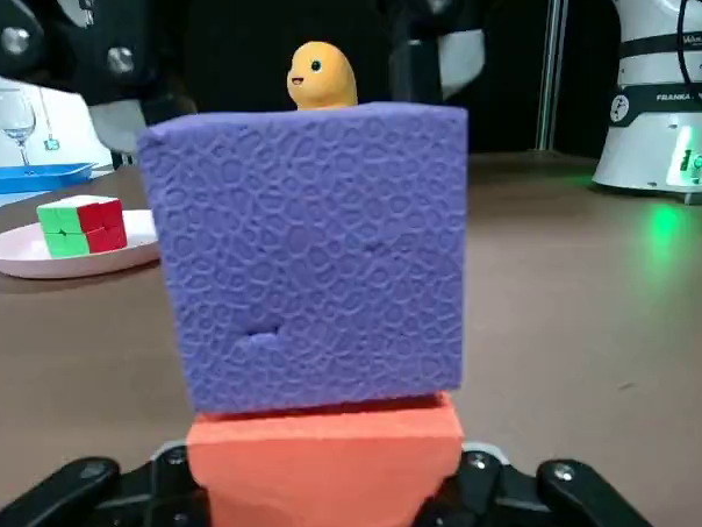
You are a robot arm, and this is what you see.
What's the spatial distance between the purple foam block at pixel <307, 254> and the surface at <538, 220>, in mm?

503 mm

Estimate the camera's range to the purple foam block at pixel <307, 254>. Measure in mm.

82 mm

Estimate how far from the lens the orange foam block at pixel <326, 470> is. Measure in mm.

92 mm

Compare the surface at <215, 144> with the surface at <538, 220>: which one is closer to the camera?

The surface at <215, 144>

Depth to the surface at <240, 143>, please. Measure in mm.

76 mm

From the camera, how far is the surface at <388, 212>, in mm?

81 mm

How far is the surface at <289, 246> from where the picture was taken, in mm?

82 mm

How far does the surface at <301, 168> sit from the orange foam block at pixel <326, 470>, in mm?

61 mm

